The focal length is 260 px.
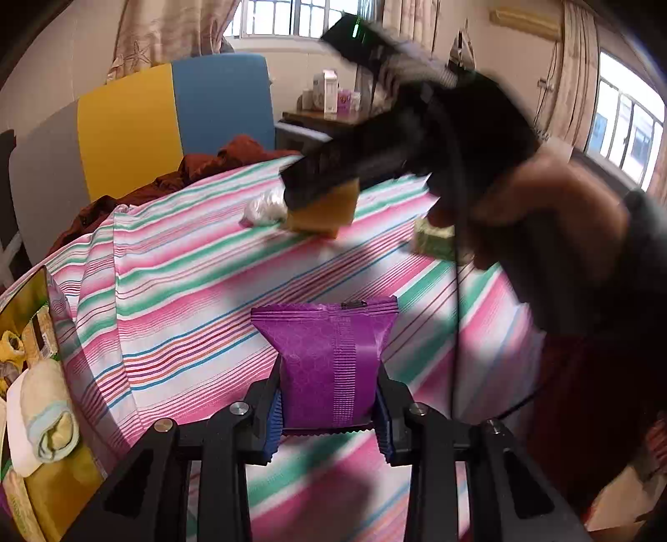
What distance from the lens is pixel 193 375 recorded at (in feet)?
0.507

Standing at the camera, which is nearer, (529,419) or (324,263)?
(529,419)

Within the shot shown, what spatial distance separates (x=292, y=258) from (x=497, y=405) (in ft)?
0.754

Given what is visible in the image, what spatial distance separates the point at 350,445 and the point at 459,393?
87 mm

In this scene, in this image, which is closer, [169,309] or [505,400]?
[505,400]

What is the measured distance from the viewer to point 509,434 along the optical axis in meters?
0.057

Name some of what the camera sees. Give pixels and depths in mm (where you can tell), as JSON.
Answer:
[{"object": "green carton", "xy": [434, 240], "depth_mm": 260}, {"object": "rolled towel", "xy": [50, 413]}, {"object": "striped tablecloth", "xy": [188, 292], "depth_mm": 211}, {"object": "purple snack packet", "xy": [329, 363], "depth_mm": 89}]

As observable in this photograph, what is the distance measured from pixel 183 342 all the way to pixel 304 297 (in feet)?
0.355

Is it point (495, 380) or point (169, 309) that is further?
point (169, 309)

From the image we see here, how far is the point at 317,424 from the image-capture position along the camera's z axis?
9.2 centimetres

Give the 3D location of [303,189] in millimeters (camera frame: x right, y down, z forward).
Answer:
(-12, -53, 126)

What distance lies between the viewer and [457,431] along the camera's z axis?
0.221 feet

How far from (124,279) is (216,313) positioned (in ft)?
0.399

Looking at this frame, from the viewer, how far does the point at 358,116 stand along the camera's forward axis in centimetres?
102.8

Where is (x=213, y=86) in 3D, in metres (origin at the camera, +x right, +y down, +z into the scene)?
(-0.415, -0.744, 0.640)

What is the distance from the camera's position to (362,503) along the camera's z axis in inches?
4.16

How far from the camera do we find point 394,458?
0.063 meters

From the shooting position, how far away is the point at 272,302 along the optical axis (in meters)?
0.213
